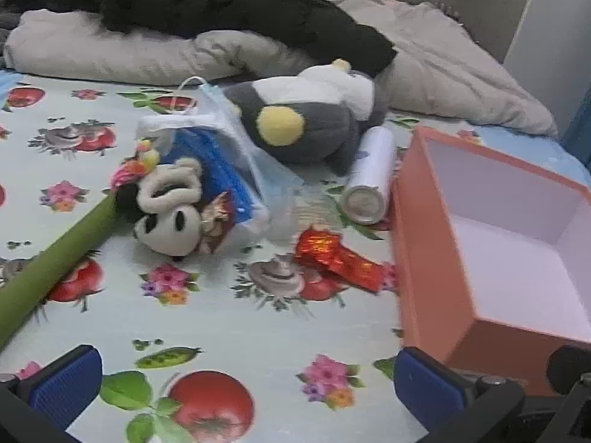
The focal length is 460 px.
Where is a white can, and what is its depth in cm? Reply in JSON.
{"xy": [369, 174], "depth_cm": 56.0}
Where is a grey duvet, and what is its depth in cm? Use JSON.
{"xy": [142, 53], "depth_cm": 74.6}
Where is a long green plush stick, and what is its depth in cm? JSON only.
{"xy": [33, 283], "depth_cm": 37.3}
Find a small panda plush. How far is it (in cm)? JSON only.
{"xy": [169, 220], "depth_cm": 42.2}
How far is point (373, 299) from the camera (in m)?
0.467
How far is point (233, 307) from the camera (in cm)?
43.0
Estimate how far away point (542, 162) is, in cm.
87.5
